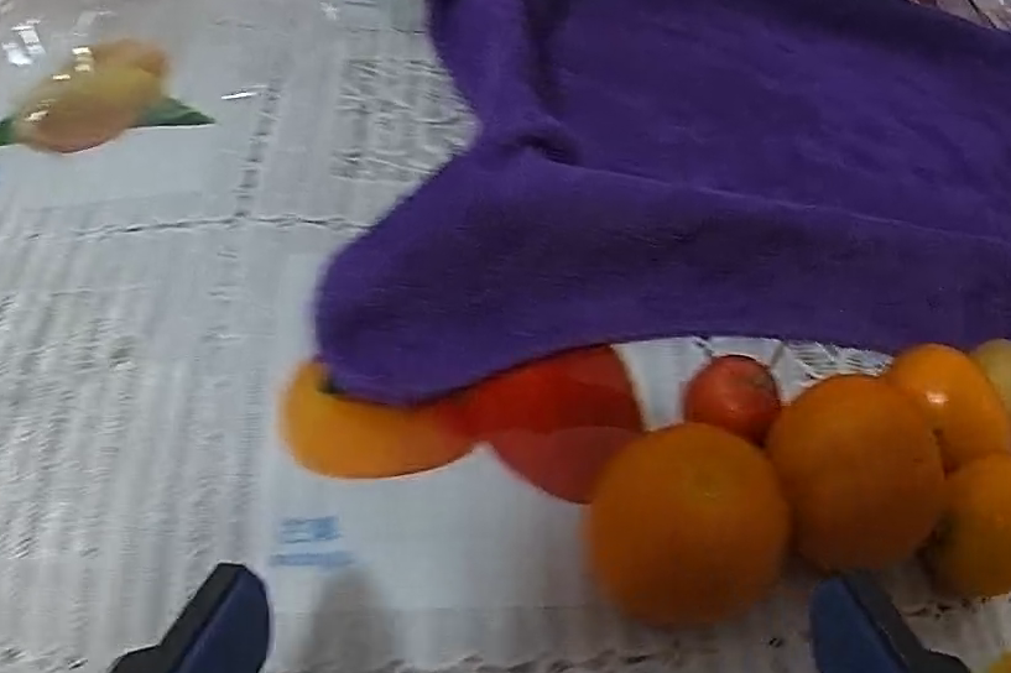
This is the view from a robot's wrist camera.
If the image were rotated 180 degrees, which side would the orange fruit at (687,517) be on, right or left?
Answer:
left
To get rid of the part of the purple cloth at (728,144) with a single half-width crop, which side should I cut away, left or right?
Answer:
right
